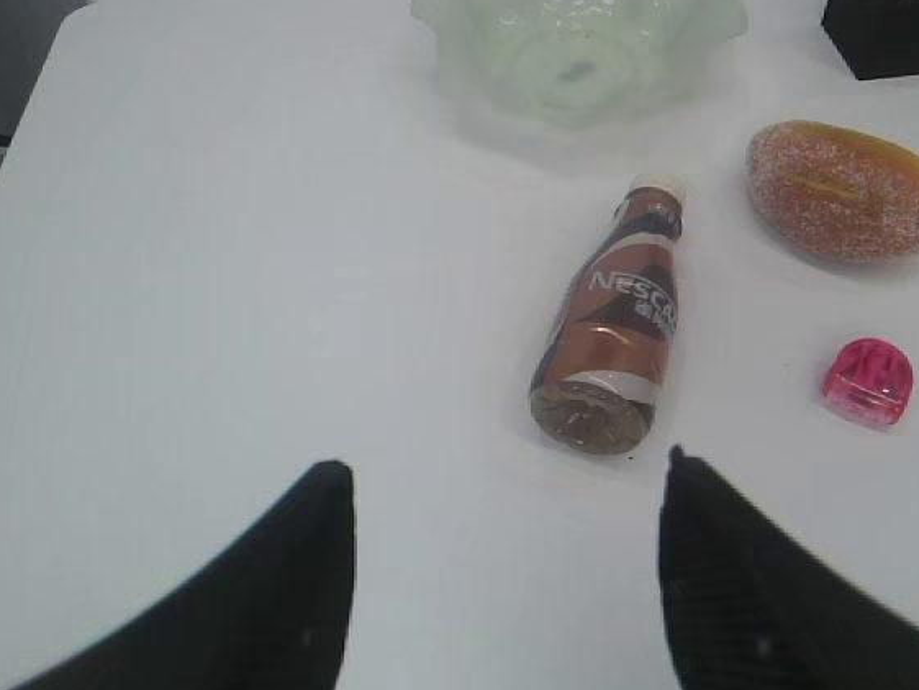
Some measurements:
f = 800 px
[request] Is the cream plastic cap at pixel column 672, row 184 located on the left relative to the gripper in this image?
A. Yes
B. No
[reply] B
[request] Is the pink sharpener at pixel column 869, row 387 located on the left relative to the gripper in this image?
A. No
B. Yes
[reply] A
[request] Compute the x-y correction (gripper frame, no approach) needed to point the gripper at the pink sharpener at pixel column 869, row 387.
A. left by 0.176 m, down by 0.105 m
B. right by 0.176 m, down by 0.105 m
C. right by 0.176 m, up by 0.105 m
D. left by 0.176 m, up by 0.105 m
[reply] B
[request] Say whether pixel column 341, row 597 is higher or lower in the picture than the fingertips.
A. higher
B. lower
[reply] B
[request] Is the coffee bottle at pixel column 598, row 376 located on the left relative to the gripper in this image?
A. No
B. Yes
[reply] A
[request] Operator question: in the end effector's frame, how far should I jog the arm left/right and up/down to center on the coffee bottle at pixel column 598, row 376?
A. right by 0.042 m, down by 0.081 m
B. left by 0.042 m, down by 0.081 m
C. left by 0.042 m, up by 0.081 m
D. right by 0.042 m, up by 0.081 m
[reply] A
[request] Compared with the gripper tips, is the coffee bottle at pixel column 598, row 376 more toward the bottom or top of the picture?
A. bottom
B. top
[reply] B
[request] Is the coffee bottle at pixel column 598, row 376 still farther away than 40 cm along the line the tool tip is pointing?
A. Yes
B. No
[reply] B
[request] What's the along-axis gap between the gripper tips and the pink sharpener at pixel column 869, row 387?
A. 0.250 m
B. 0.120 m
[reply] A
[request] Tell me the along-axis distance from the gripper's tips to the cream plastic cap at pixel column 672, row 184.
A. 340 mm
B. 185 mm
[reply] A
